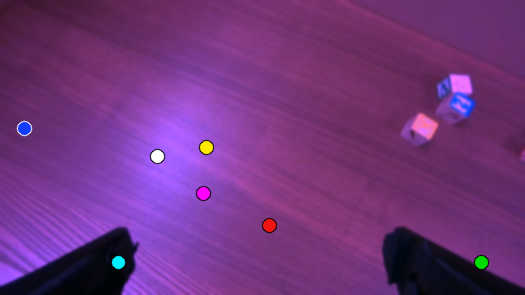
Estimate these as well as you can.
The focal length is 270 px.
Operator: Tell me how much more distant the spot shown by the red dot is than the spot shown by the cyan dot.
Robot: about 265 millimetres
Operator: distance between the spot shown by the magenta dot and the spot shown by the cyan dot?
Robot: about 276 millimetres
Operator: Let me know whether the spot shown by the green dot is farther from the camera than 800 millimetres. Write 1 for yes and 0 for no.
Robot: 0
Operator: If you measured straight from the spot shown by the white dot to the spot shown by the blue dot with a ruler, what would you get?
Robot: about 198 millimetres
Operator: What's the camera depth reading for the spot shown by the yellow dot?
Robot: about 379 millimetres
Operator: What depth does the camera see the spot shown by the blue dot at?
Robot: about 376 millimetres
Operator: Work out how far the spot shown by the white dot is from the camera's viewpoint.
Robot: about 372 millimetres
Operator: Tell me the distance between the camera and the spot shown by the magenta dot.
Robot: about 360 millimetres
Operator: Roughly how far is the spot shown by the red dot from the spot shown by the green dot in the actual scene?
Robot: about 286 millimetres
